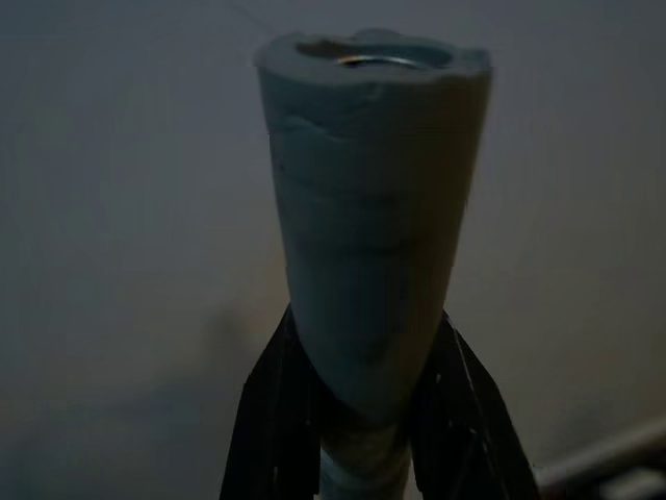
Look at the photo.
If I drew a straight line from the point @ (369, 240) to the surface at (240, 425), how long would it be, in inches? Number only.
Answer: 1.4
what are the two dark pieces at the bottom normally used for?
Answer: grabbing and holding things
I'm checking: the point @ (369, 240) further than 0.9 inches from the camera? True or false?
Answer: true
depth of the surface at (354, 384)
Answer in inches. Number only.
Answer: 2.7
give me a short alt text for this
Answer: pale hollow-ended tube between black jaws
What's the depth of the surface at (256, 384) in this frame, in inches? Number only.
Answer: 2.6
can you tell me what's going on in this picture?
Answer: in a dim scene, a pale, tapered tube-like object with a rough, hollow end sits between two black gripper jaws, against a plain blurry background.
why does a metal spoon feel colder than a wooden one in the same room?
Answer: metal conducts heat away from your hand faster than wood does.
